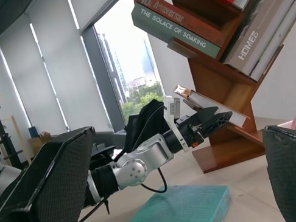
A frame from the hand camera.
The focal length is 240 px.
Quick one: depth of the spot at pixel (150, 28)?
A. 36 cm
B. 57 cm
B
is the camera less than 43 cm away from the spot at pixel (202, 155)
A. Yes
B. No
B
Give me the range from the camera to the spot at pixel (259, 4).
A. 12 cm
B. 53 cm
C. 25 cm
B
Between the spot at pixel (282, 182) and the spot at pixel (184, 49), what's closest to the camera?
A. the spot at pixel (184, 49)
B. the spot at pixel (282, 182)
B
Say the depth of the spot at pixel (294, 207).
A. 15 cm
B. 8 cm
B
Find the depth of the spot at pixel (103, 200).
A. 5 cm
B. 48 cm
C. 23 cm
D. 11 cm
B
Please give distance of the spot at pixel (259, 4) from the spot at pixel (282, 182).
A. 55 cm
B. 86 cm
A
